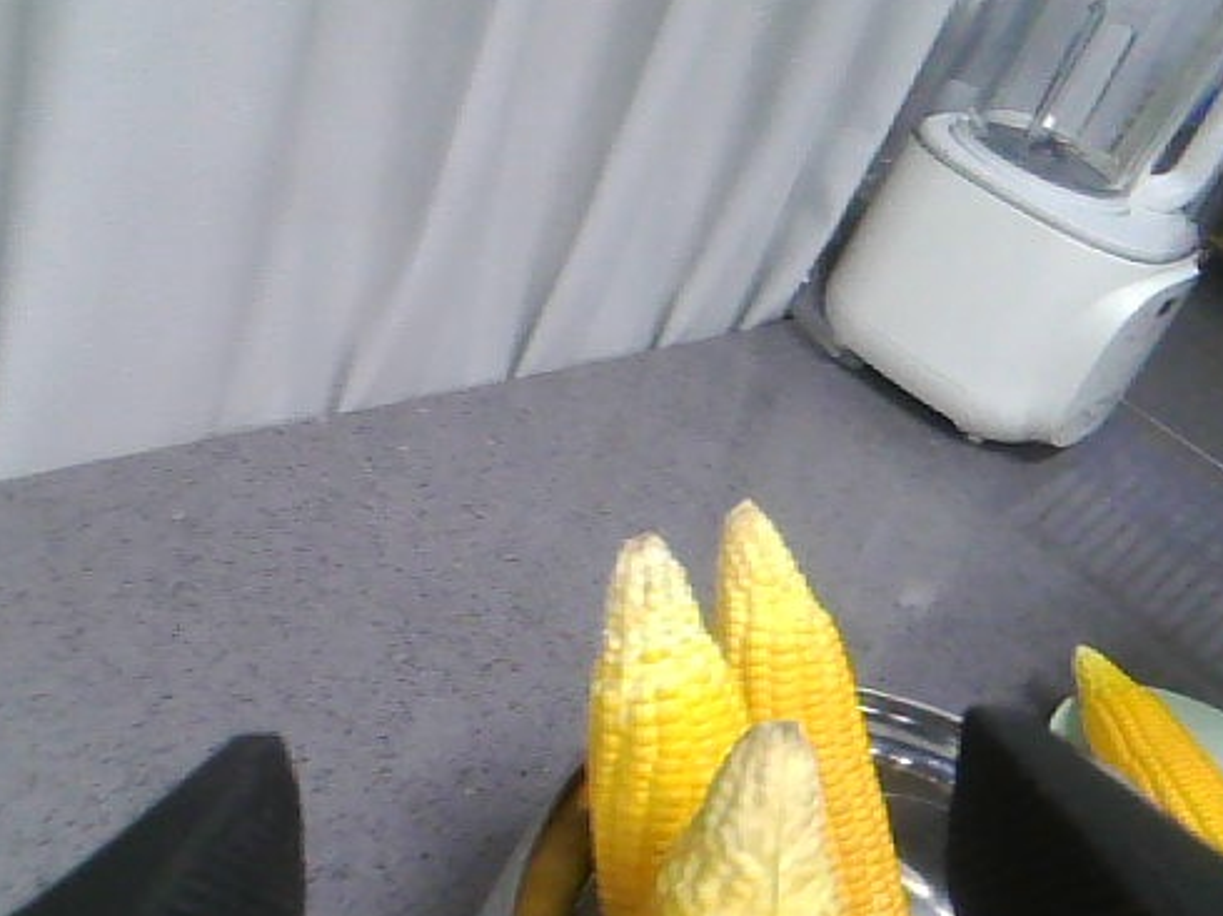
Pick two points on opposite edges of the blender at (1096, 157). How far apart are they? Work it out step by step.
True span ≈ 19.9 cm
Endpoints: (951, 77), (1193, 212)
Span in the image = sqrt((1193 - 951)^2 + (212 - 77)^2) = 277 px
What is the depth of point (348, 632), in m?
0.531
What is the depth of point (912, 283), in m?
0.842
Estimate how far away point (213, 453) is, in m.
0.593
